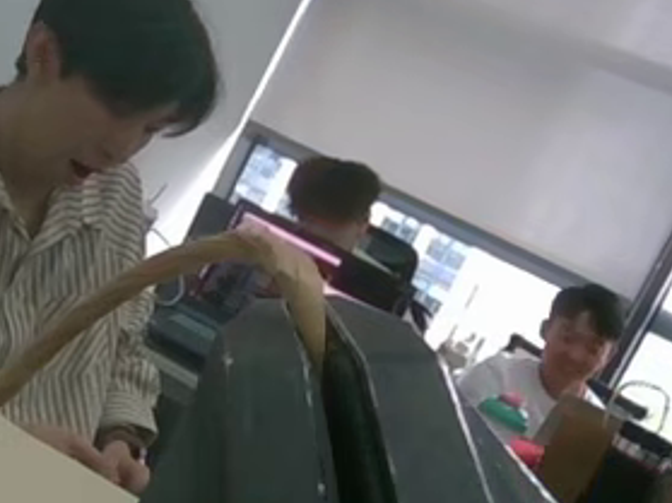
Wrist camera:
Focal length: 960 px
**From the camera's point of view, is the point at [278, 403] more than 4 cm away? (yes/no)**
yes

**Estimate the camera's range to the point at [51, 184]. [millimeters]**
Maybe 983 mm.

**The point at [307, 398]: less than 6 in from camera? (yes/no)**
yes

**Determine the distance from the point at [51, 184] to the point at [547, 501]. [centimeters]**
Straight line: 97.0 cm.

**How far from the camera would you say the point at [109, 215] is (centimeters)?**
Somewhere near 110.6 cm.

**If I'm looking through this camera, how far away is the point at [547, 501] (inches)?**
2.8 in, roughly.

